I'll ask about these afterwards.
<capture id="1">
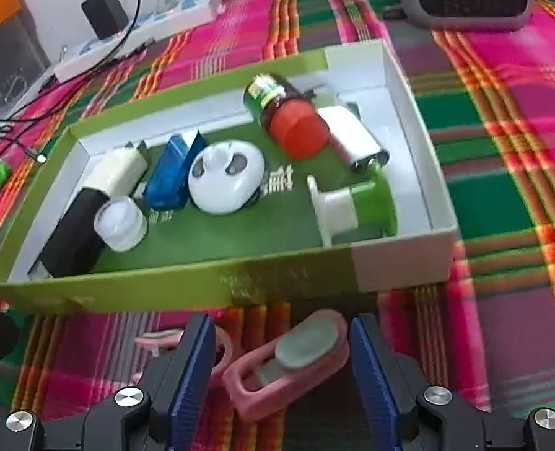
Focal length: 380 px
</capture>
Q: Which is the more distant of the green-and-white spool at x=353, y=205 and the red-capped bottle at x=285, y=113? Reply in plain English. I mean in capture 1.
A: The red-capped bottle is further.
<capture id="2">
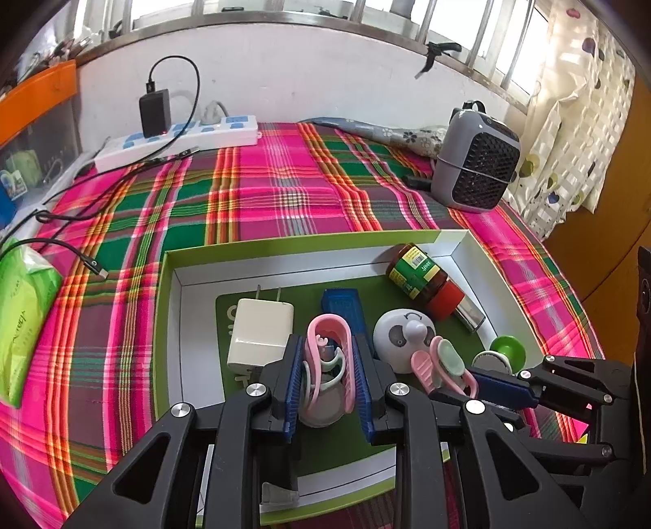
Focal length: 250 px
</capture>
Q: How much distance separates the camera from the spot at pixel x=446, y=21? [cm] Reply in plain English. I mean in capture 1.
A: Looks like 25.0cm.
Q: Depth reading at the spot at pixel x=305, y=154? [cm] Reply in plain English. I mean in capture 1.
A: Maybe 20.2cm.
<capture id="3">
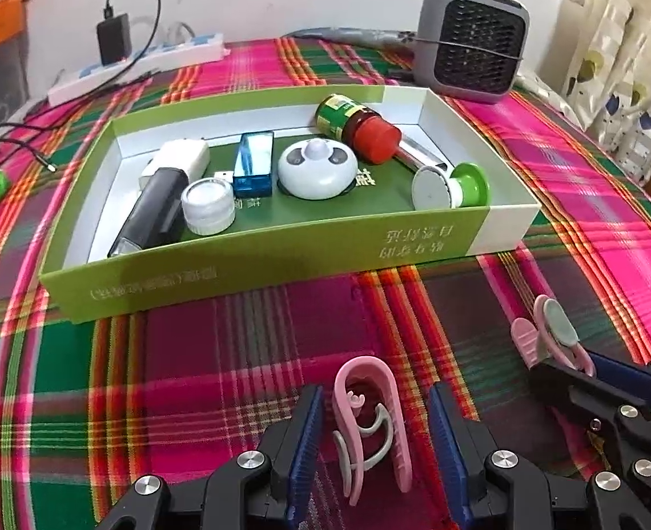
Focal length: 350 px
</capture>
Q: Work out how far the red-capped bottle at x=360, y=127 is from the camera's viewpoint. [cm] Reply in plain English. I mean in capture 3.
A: That's 20.8cm.
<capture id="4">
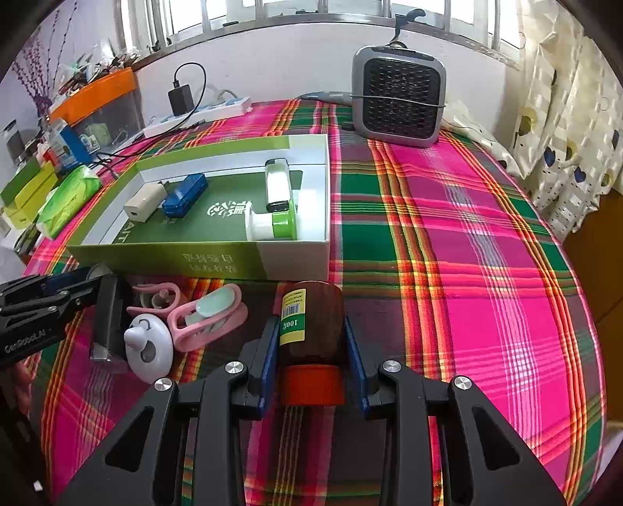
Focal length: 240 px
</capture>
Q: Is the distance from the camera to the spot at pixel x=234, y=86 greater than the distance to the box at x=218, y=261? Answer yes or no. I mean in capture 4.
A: Yes
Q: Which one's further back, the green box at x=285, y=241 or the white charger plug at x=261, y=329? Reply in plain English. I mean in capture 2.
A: The green box, I'd say.
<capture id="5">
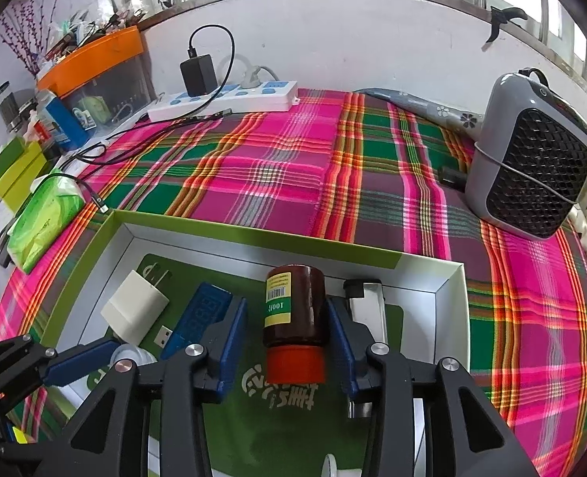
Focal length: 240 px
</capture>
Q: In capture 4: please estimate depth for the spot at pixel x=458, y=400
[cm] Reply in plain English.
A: It's roughly 5.6cm from the lens.
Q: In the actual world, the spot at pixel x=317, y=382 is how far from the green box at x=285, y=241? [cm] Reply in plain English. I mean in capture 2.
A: Looks like 8.6cm.
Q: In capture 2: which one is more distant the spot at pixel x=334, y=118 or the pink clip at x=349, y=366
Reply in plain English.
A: My answer is the spot at pixel x=334, y=118.
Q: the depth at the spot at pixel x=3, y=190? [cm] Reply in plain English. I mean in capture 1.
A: About 31.7cm from the camera.
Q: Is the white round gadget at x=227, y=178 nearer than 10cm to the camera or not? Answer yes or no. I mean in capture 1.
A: No
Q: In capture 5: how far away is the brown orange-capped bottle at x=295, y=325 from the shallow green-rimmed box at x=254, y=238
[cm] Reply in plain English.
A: Approximately 5.5cm.
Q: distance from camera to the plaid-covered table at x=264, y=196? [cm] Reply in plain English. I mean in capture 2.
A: About 22.5cm from the camera.
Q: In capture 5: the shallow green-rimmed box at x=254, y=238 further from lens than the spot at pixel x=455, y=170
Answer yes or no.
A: No
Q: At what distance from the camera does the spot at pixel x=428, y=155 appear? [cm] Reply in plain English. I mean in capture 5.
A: About 22.8cm from the camera.
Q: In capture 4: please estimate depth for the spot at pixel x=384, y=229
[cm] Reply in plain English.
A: The depth is 17.3cm.
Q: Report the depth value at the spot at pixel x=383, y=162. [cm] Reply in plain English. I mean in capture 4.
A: 23.8cm from the camera.
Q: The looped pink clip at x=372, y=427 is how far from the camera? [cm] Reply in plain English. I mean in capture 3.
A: The depth is 11.4cm.
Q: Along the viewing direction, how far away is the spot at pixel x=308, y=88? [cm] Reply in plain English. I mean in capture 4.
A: It's about 44.4cm away.
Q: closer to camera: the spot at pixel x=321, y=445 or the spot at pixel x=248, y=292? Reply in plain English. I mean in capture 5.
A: The spot at pixel x=321, y=445 is closest.
